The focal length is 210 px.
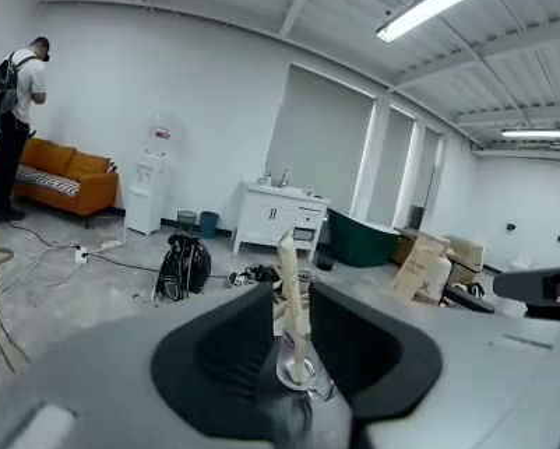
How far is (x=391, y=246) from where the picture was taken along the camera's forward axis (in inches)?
117.08

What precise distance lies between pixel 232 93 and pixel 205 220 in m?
1.66

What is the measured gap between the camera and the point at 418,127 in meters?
3.19

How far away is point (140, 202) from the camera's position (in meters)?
2.12

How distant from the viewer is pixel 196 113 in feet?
7.56

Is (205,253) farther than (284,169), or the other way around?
(284,169)

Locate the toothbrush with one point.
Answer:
(289, 295)

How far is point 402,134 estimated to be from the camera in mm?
3224

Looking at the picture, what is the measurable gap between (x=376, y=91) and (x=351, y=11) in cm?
156.1

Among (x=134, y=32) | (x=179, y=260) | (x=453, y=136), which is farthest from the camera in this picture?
(x=453, y=136)

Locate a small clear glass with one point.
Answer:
[296,369]

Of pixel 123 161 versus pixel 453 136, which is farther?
pixel 453 136

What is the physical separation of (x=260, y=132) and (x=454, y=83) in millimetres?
3045

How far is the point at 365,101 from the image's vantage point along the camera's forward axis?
2.88 m

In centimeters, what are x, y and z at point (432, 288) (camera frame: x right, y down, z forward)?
(26.2, 12.3, 32.2)

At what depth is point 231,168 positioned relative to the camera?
8.578 ft

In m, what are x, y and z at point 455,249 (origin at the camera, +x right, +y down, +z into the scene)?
(2.423, 0.454, 2.443)

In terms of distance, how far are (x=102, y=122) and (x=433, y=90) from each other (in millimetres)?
4960

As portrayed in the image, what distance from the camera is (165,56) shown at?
1965 mm
